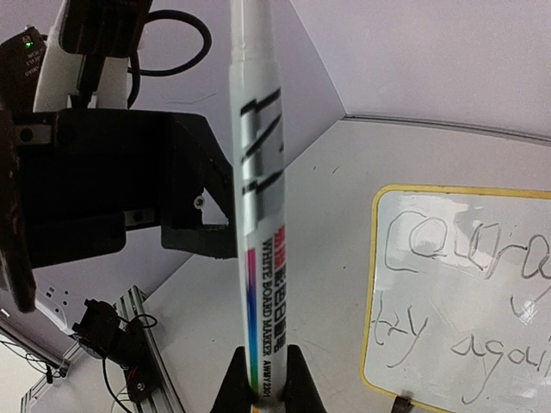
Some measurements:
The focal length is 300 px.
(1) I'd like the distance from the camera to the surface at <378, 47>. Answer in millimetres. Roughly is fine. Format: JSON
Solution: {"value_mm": 588}
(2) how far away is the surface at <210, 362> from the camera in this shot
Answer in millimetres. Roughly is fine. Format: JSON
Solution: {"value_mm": 418}
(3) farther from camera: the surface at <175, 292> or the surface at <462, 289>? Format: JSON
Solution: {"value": "surface at <175, 292>"}
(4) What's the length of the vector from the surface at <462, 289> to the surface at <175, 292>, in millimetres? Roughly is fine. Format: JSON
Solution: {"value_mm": 554}
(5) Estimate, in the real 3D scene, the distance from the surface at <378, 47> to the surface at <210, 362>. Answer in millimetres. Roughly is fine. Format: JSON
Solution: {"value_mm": 724}
